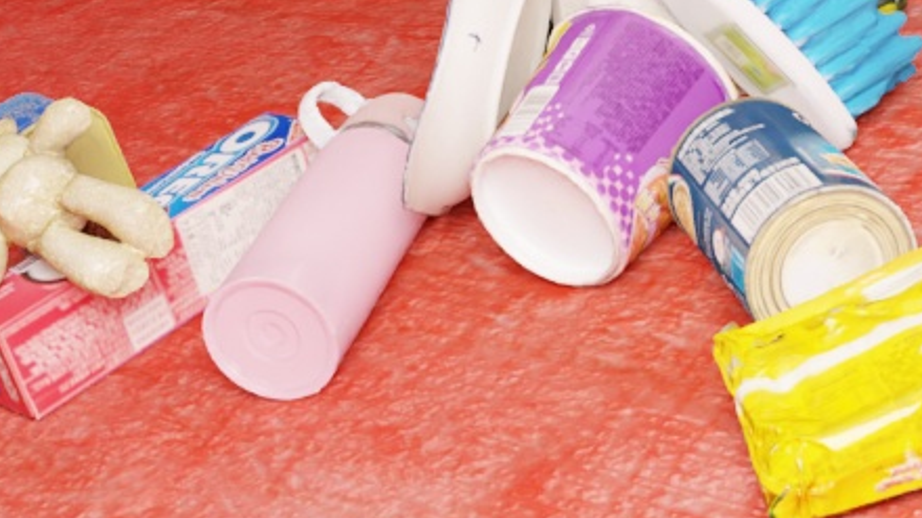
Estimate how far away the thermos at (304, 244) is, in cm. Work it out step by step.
Opposite edges: (397, 93), (256, 395)
True span across the line of sight ≈ 16.4 cm
Span in pixels = √((397 − 256)² + (395 − 93)²) = 333 px
Focal length ≈ 1920 px
Depth = focal length × true span ÷ span in pixels = 1920 × 16.4 ÷ 333 = 94.6 cm
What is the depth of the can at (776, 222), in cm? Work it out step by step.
Opposite edges: (708, 111), (845, 283)
True span across the line of sight ≈ 9.3 cm
Span in pixels = √((845 − 708)² + (283 − 111)²) = 220 px
Depth = focal length × true span ÷ span in pixels = 1920 × 9.3 ÷ 220 = 81.2 cm
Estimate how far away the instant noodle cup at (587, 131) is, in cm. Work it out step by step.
Opposite edges: (679, 28), (523, 267)
True span across the line of sight ≈ 13.4 cm
Span in pixels = √((679 − 523)² + (267 − 28)²) = 285 px
Depth = focal length × true span ÷ span in pixels = 1920 × 13.4 ÷ 285 = 90.3 cm
